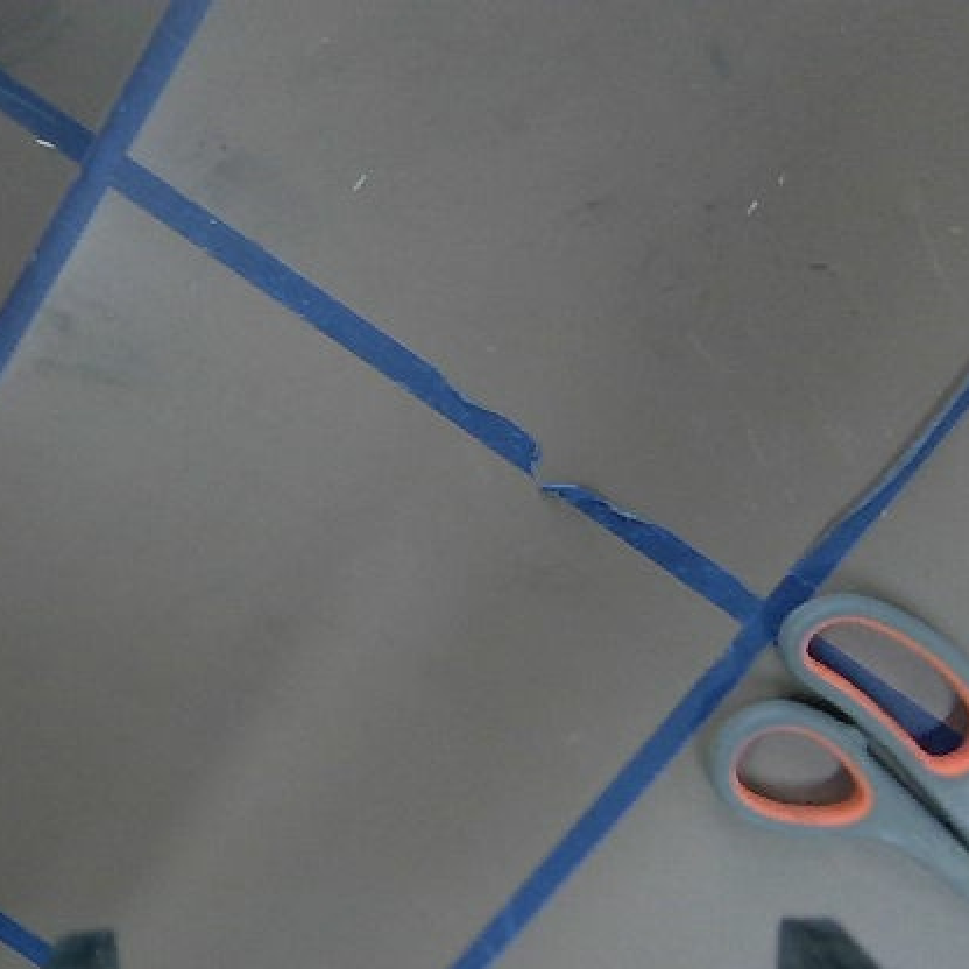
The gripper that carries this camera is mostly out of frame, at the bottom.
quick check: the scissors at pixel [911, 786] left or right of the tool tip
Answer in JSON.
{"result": "right"}

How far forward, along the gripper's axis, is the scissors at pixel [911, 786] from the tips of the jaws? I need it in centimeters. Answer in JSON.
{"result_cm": 16.5}

